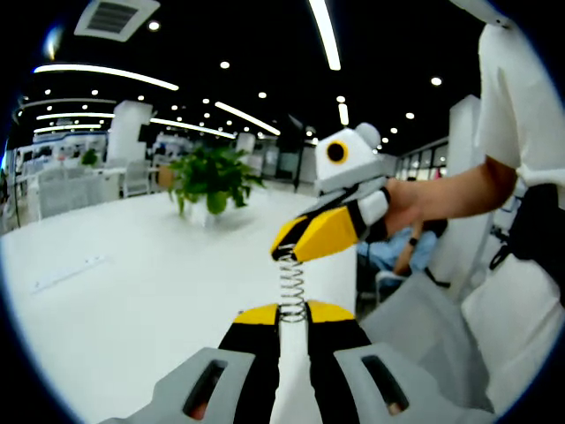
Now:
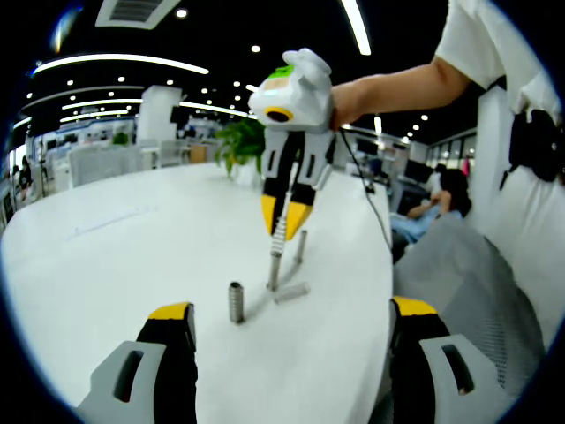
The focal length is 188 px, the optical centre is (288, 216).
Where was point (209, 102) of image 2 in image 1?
[179, 119]
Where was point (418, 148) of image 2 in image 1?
[388, 160]
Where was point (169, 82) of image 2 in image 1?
[141, 98]
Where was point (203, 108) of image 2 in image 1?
[173, 125]
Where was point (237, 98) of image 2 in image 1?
[207, 115]
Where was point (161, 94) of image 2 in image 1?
[133, 110]
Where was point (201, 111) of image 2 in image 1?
[172, 128]
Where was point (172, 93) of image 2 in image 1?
[143, 109]
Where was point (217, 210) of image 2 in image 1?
[164, 265]
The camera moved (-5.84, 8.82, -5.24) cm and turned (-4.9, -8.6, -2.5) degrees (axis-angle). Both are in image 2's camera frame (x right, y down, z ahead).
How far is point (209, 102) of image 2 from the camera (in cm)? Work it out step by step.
Match in image 1: (179, 119)
Lens distortion: too large to triangulate
Estimated depth ~ 502.1 cm
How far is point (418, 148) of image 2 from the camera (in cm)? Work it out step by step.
Match in image 1: (388, 160)
Lens distortion: too large to triangulate
Estimated depth ~ 491.6 cm
